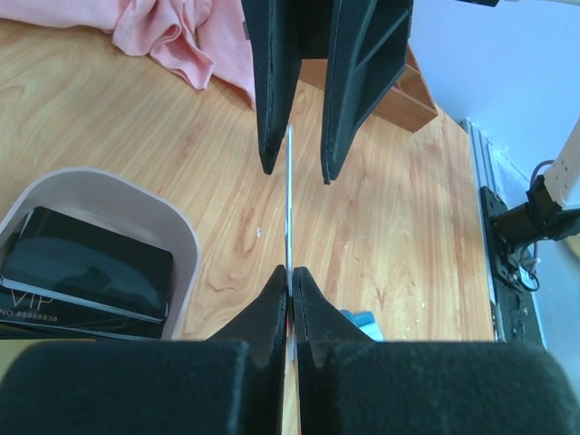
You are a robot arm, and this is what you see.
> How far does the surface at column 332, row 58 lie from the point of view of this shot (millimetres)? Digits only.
130
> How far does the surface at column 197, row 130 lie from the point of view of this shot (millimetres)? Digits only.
354
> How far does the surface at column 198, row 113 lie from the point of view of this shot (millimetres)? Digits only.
365
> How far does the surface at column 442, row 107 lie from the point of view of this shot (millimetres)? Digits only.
843
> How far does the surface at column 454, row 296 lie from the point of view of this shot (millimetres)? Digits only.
484
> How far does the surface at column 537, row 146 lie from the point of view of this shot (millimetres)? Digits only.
866
